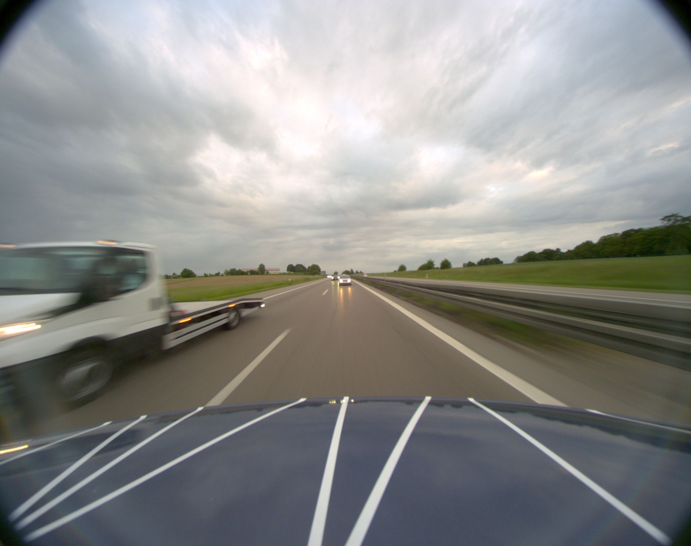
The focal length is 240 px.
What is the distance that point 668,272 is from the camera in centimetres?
1829

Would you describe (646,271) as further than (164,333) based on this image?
Yes

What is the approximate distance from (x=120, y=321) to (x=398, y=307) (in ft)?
30.9

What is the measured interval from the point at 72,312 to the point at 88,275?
2057mm

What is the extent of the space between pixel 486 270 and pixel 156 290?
162 ft

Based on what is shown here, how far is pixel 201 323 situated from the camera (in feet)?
17.4

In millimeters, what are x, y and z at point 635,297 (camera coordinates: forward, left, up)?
(13365, -15906, -1209)

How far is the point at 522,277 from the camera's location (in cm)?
3087

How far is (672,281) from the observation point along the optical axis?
1636 cm

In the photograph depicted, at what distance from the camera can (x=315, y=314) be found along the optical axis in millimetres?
9899

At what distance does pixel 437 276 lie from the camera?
5652 centimetres

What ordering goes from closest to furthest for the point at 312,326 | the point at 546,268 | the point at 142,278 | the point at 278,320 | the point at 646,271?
the point at 142,278 < the point at 312,326 < the point at 278,320 < the point at 646,271 < the point at 546,268

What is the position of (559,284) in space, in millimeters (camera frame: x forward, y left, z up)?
(23370, -20480, -804)

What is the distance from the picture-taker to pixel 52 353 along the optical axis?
2741 millimetres

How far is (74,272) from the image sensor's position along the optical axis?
4506 mm

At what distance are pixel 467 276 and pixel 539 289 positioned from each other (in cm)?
2584

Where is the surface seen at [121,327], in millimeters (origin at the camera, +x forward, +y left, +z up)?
(3554, 3304, -755)

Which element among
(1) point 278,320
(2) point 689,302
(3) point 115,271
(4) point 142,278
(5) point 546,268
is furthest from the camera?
(5) point 546,268

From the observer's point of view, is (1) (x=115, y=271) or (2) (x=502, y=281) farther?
(2) (x=502, y=281)

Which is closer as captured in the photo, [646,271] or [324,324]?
[324,324]

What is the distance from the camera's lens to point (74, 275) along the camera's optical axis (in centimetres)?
454

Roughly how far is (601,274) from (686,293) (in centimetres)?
976

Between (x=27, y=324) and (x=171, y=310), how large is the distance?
1.88m
